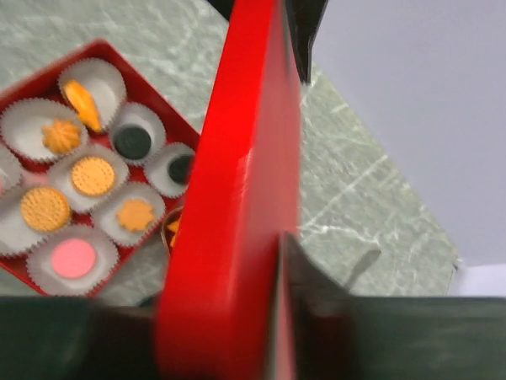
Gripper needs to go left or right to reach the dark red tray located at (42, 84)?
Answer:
left
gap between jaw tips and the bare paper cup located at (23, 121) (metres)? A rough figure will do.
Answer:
approximately 0.36 m
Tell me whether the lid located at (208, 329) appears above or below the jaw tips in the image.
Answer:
below
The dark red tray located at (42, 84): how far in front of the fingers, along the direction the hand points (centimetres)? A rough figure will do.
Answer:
approximately 25 cm
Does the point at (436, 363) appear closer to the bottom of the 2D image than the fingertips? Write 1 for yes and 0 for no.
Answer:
1
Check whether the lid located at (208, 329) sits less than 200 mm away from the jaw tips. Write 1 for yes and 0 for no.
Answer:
1
